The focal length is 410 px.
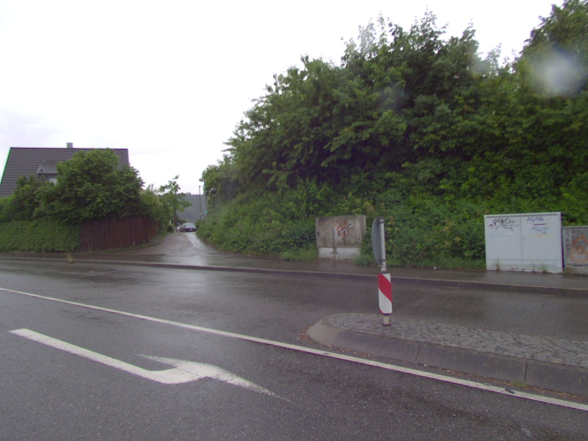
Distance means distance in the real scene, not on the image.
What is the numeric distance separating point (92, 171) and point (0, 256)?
28.8 feet

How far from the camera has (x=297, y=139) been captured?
16911 mm

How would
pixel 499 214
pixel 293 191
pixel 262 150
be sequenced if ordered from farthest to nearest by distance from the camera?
pixel 293 191, pixel 262 150, pixel 499 214

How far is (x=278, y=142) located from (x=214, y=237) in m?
6.76

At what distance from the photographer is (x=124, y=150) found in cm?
4087

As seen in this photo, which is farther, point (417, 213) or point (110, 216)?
point (110, 216)

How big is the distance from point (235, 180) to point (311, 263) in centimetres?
1532

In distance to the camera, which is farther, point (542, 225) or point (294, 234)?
point (294, 234)

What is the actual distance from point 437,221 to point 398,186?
297 cm

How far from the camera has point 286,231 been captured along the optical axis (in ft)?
52.8

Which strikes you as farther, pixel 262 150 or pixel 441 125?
pixel 262 150

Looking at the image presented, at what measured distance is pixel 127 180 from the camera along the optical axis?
22.5 m

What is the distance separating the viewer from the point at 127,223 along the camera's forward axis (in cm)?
2285

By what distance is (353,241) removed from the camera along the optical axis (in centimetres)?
1454

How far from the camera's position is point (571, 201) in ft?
42.9

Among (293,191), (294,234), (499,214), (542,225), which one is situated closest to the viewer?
(542,225)

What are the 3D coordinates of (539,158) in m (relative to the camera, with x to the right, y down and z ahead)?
(8.21, -2.02, 14.15)

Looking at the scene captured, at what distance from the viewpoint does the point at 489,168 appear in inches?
588

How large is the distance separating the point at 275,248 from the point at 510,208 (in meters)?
8.26

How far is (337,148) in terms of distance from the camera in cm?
1630

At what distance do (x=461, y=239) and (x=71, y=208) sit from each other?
1895 centimetres

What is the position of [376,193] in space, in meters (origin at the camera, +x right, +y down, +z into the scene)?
(3.22, -1.00, 16.27)

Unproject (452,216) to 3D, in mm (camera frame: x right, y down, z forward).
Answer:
(5161, -133, 13686)
